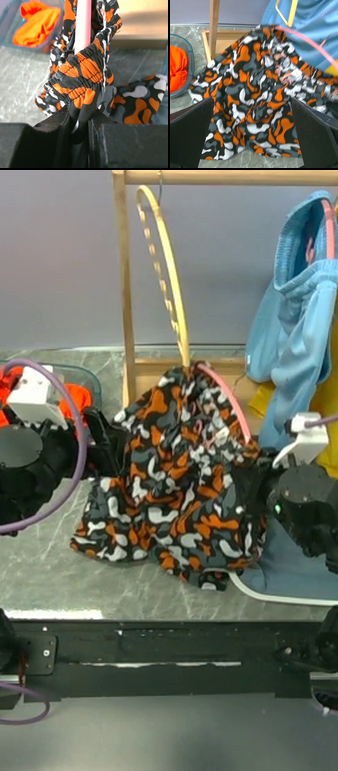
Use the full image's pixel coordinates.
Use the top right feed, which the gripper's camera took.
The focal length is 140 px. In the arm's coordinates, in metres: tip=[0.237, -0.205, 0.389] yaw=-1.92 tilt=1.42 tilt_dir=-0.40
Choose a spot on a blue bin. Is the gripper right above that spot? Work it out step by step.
Blue bin: pixel (188, 52)
Where the gripper would land: (219, 141)
Error right in the image ≈ -0.161 m
Error up in the image ≈ 0.283 m
Image right, in the arm's axes = (cos(yaw), sin(yaw)) = (cos(-1.92), sin(-1.92)) = (-0.342, -0.940)
Image up, in the arm's axes = (-sin(yaw), cos(yaw)) = (0.940, -0.342)
Move = error right * image right + error up * image up = -0.161 * (-0.342, -0.940) + 0.283 * (0.940, -0.342) = (0.321, 0.055) m
Goal = tip + move = (0.237, -0.205) + (0.321, 0.055) = (0.558, -0.150) m
Length of the move = sqrt(0.321^2 + 0.055^2) = 0.326 m
Lined up (within 0.02 m)? 0.326 >= 0.02, so no
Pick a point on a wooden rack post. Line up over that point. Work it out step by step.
Wooden rack post: pixel (214, 21)
Where the gripper would land: (219, 141)
Error right in the image ≈ -0.083 m
Error up in the image ≈ 0.304 m
Image right, in the arm's axes = (cos(yaw), sin(yaw)) = (cos(-1.92), sin(-1.92)) = (-0.342, -0.940)
Image up, in the arm's axes = (-sin(yaw), cos(yaw)) = (0.940, -0.342)
Move = error right * image right + error up * image up = -0.083 * (-0.342, -0.940) + 0.304 * (0.940, -0.342) = (0.314, -0.026) m
Goal = tip + move = (0.237, -0.205) + (0.314, -0.026) = (0.551, -0.231) m
Length of the move = sqrt(0.314^2 + (-0.026)^2) = 0.315 m
Lined up before moving (within 0.02 m)? 0.315 >= 0.02, so no
